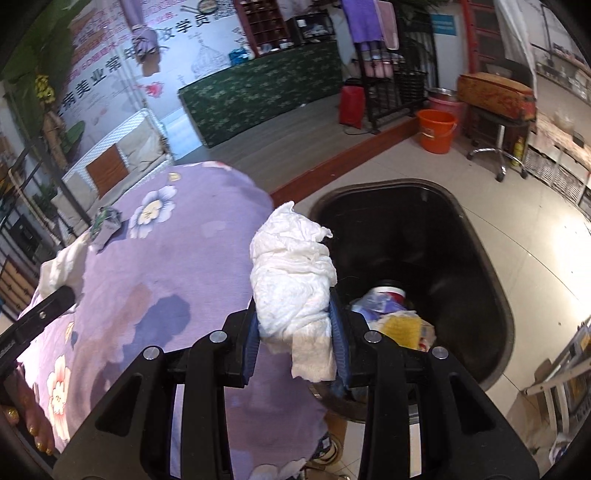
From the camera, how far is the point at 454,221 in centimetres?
23.7

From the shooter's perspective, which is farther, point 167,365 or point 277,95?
point 277,95

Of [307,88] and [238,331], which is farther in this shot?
[307,88]

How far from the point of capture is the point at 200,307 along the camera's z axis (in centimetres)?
19.1

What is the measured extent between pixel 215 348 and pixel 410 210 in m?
0.33

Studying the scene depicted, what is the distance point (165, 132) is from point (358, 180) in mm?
2214

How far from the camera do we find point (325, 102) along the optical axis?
7.091 ft

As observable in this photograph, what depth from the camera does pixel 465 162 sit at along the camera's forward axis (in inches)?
45.54

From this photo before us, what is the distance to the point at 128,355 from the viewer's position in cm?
16.7

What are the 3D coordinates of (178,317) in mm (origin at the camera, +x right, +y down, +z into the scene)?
(-114, 75, 189)

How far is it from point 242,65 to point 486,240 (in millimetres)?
2450

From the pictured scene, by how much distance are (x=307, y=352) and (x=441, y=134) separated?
1.62 m

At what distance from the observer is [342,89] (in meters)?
1.43

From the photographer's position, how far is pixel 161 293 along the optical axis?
8.52 inches

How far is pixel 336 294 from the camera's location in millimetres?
108

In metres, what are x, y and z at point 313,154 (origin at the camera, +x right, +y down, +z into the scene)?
(0.100, -0.531, 1.360)

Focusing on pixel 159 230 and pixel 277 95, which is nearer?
pixel 159 230

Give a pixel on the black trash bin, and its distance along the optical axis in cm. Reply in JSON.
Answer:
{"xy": [491, 280], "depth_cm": 16.3}
